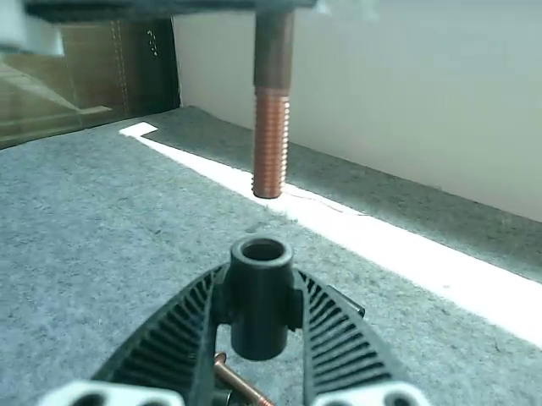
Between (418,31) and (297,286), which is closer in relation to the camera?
(297,286)

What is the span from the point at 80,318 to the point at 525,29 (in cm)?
47.4

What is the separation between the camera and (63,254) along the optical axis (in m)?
0.355

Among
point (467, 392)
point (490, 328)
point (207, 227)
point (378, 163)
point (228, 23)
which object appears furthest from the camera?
point (228, 23)

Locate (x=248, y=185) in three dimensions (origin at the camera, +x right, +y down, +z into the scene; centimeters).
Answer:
(-4.1, -2.3, 48.3)

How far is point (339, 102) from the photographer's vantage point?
54.0 centimetres

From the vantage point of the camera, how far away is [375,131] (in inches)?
20.41

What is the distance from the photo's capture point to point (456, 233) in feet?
1.305

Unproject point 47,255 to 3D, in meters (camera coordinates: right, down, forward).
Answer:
(-0.215, 0.047, 0.353)

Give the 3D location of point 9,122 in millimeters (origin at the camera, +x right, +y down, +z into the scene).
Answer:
(-430, -129, 605)

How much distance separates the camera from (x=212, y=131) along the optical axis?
0.656 metres

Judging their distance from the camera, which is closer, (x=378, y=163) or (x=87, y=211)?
(x=87, y=211)

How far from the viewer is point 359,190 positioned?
1.559 feet

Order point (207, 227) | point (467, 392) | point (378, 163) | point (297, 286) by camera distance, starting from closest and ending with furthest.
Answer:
point (297, 286) < point (467, 392) < point (207, 227) < point (378, 163)

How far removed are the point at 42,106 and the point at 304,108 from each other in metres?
0.431

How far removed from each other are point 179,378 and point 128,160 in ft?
1.686

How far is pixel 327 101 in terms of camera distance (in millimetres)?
553

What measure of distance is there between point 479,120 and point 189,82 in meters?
0.535

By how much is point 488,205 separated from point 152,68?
2.043 ft

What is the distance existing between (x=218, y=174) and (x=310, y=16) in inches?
9.86

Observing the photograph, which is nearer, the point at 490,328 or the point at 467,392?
the point at 467,392

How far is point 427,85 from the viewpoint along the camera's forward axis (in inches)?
17.83

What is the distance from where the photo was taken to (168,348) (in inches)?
3.44
